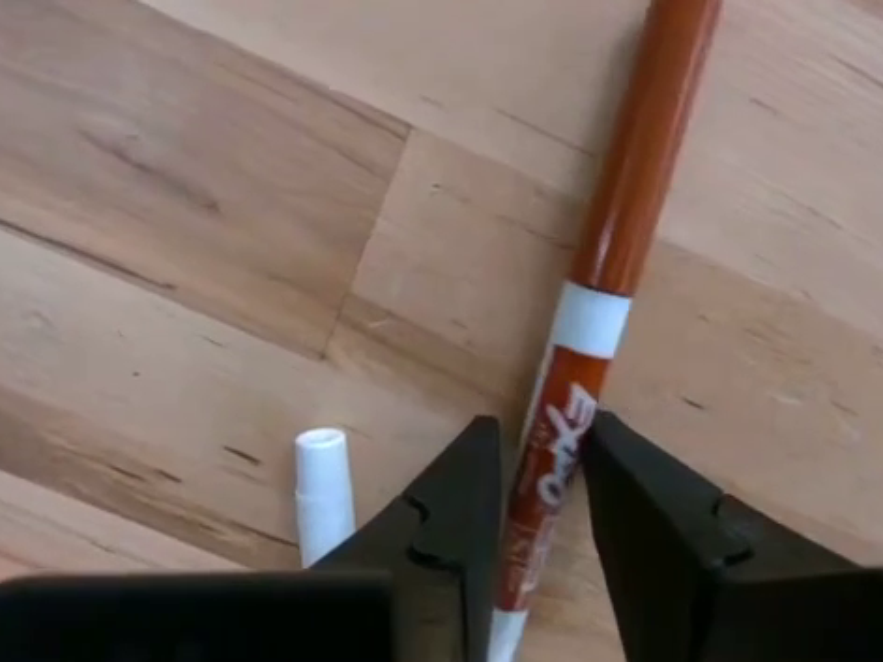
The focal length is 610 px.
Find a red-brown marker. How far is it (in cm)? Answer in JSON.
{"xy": [620, 208], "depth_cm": 7.9}
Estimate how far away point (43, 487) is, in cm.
9.2
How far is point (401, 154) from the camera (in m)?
0.08
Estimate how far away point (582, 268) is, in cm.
8.2
